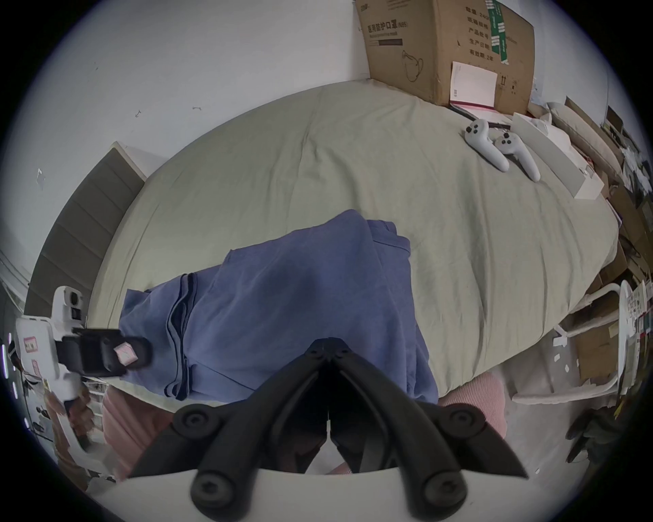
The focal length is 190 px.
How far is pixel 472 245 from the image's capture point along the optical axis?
6.95 inches

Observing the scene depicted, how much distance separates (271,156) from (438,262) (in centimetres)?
36.9

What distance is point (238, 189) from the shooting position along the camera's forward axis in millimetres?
326

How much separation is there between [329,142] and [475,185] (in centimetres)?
27.4

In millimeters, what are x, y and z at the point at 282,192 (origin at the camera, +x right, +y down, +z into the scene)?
(-69, -106, 283)

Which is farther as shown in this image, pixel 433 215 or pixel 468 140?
pixel 468 140

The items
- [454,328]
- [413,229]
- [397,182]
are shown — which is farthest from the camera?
[397,182]

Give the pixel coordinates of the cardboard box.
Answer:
(441, 48)

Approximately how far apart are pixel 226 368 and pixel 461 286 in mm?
247

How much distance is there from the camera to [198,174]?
1.456ft

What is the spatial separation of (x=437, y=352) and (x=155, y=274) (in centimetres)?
45.1

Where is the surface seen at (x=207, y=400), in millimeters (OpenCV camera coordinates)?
(-126, 147, 144)

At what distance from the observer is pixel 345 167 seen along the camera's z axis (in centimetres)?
28.1

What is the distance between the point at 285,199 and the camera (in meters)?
0.273

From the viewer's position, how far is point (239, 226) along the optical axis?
0.883ft

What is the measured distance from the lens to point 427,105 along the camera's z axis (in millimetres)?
392

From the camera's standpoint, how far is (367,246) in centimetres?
16.5

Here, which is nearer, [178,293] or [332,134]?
[178,293]
